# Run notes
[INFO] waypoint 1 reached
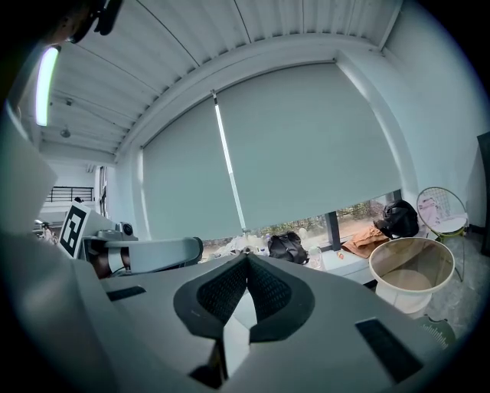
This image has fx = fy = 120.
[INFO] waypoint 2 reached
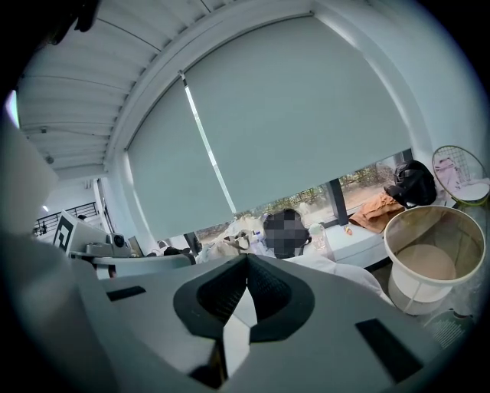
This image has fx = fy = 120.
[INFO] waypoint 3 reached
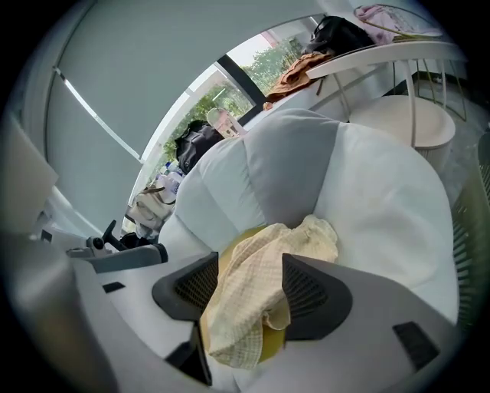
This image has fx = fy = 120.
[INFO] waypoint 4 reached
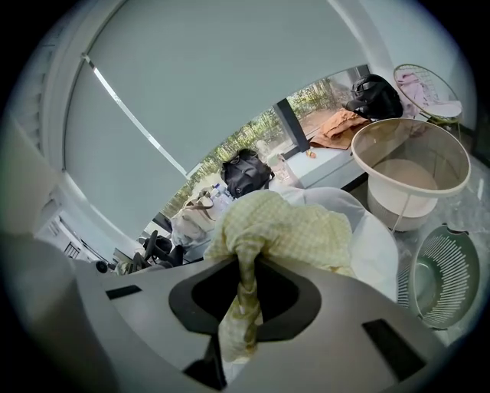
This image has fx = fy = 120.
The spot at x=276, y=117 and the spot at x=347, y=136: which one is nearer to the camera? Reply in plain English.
For the spot at x=276, y=117 versus the spot at x=347, y=136, closer to the camera is the spot at x=347, y=136.

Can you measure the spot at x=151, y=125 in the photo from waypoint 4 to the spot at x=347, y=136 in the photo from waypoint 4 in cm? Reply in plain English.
distance from the spot at x=151, y=125 in the photo from waypoint 4 to the spot at x=347, y=136 in the photo from waypoint 4 is roughly 128.1 centimetres

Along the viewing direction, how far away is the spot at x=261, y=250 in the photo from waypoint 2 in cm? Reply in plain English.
From where the picture was taken, the spot at x=261, y=250 in the photo from waypoint 2 is about 86.5 centimetres away.

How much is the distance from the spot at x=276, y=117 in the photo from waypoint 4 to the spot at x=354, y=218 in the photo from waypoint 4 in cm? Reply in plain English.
The direct distance between the spot at x=276, y=117 in the photo from waypoint 4 and the spot at x=354, y=218 in the photo from waypoint 4 works out to 88.4 centimetres.

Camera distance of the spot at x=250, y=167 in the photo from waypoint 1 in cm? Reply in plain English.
Measured from the camera, the spot at x=250, y=167 in the photo from waypoint 1 is 109.1 centimetres away.

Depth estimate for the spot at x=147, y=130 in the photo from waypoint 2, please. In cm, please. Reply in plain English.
The camera sees the spot at x=147, y=130 in the photo from waypoint 2 at a depth of 118.2 centimetres.

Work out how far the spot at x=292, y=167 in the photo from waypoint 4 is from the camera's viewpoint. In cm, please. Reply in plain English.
Relative to the camera, the spot at x=292, y=167 in the photo from waypoint 4 sits at a depth of 76.6 centimetres.

